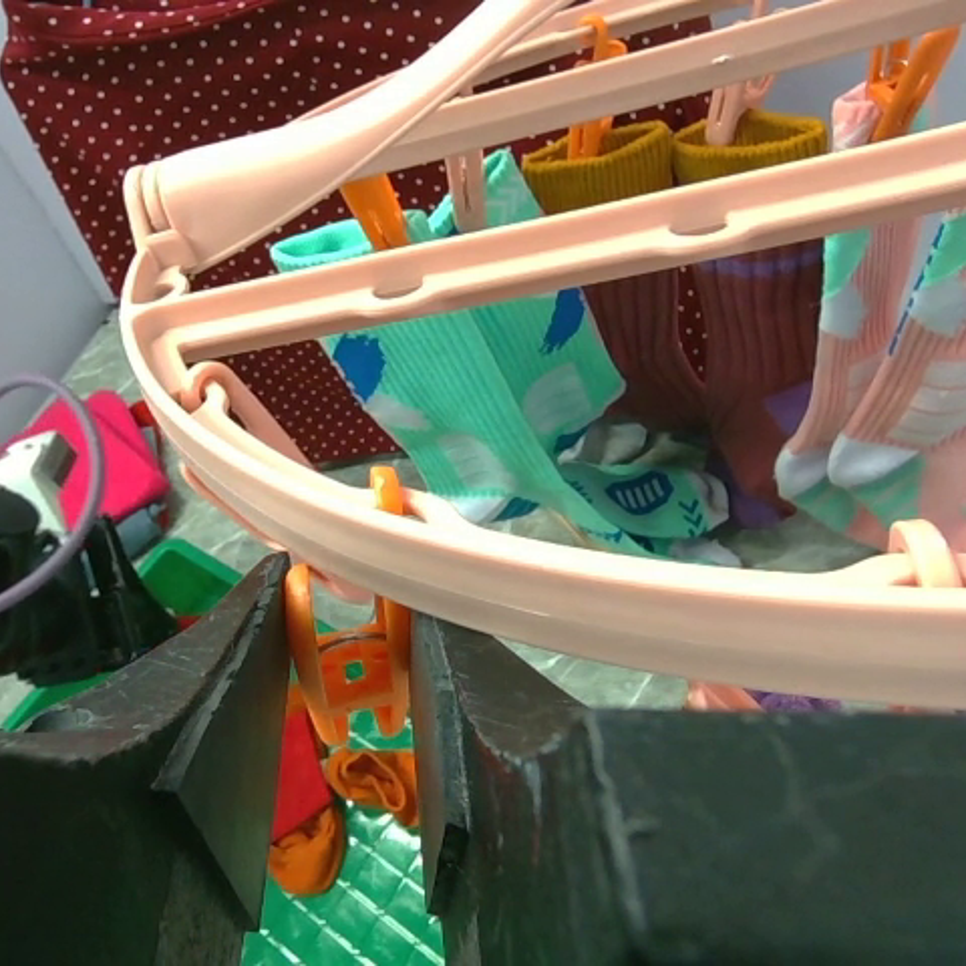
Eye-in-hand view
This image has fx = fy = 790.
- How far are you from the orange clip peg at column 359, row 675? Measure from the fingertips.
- 0.7 inches
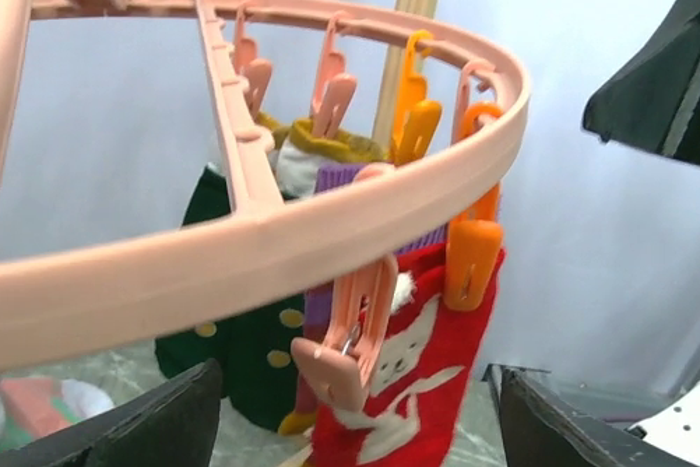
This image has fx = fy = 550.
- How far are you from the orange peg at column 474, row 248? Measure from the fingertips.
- 2.5 inches
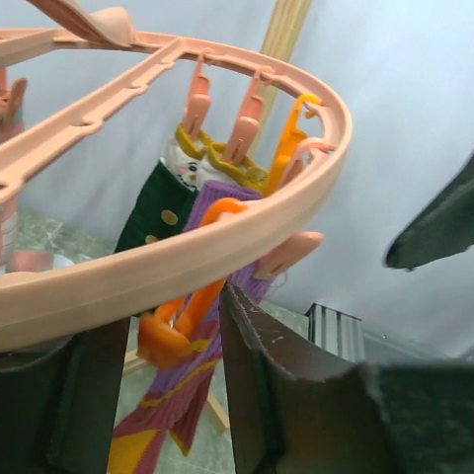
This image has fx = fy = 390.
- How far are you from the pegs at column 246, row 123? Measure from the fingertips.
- 5.2 inches
